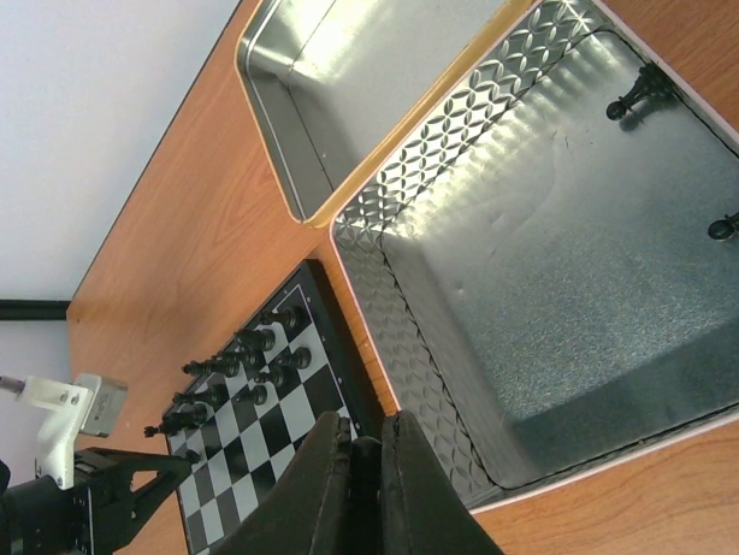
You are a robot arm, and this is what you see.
Camera distance of pixel (158, 164) (centimeters)?
=> 58.8 centimeters
Need the farther of pixel (262, 483) and pixel (595, 223) from the camera.
=> Pixel (262, 483)
Need to know the nearer one: pixel (450, 430) or pixel (102, 427).
=> Pixel (450, 430)
Depth ordering question: pixel (199, 220) in front of pixel (232, 441) relative to the camera? Reply YES or NO.
=> NO
Next, the distance between pixel (102, 427) and pixel (262, 483). [centimeters]
=> 12.6 centimeters
